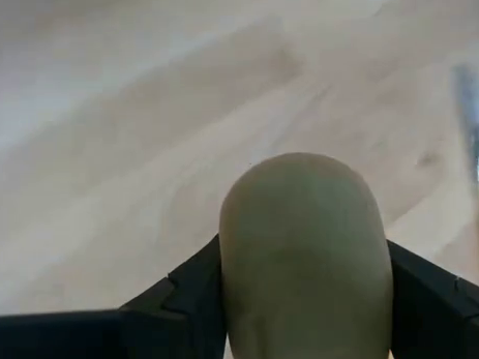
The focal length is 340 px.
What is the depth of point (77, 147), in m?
0.20
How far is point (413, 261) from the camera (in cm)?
8.4
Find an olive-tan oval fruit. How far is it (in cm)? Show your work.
Pixel: (307, 272)
Opposite edges: (222, 262), (389, 262)
Apparent size = 389 − 222 = 167 px
Real size ≈ 4.1 cm
Depth = focal length × real size / apparent size = 340 × 4.1 / 167 = 8.3 cm
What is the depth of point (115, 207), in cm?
21.0
